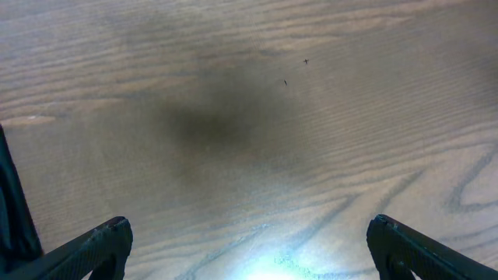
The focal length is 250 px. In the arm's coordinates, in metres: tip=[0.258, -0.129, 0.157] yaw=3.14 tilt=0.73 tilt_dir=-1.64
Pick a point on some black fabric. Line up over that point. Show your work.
Black fabric: pixel (21, 251)
Going straight down, the gripper lands at: (239, 217)
Gap right in the image ≈ -0.196 m
Gap up in the image ≈ -0.030 m
Image right, in the arm's axes = (cos(yaw), sin(yaw)) = (cos(3.14), sin(3.14)) = (-1.000, 0.002)
Image up, in the arm's axes = (-sin(yaw), cos(yaw)) = (-0.002, -1.000)
Move = gap right × image right + gap up × image up = -0.196 × (-1.000, 0.002) + (-0.030) × (-0.002, -1.000) = (0.196, 0.030) m
New position = tip + move = (0.258, -0.129) + (0.196, 0.030) = (0.454, -0.099) m
Distance to move = √(0.196² + 0.030²) = 0.198 m
Lined up to begin with (within 0.02 m)? 0.198 ≥ 0.02, so no
